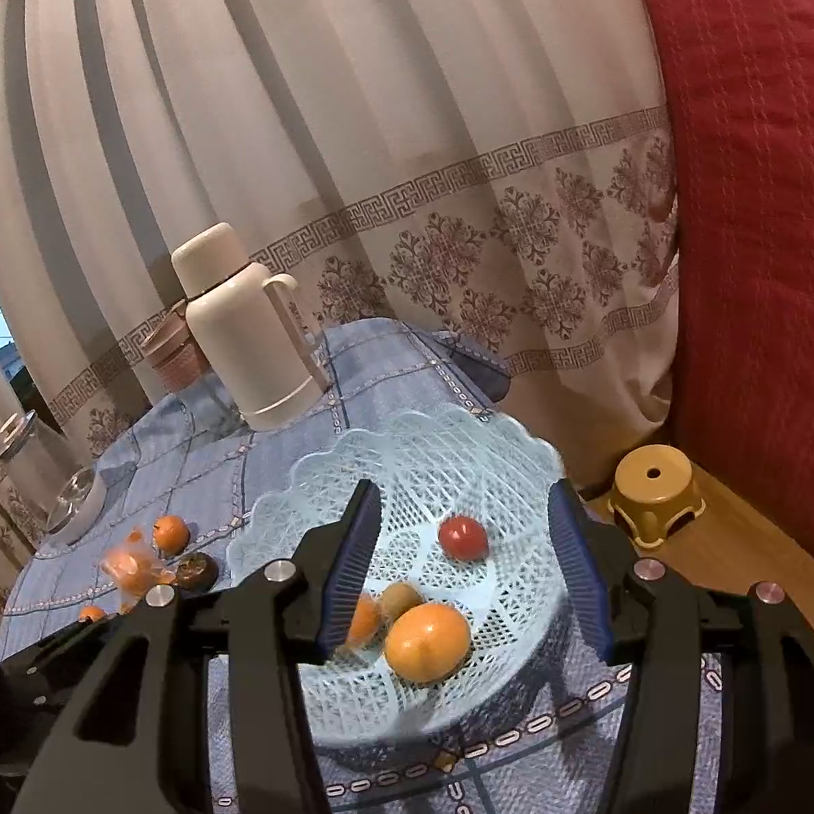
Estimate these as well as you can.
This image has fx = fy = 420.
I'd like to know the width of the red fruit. 2.9 cm
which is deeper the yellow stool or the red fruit The yellow stool
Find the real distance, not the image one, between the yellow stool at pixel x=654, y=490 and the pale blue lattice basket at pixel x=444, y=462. 81.0 cm
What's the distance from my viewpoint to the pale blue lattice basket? 28.7 cm
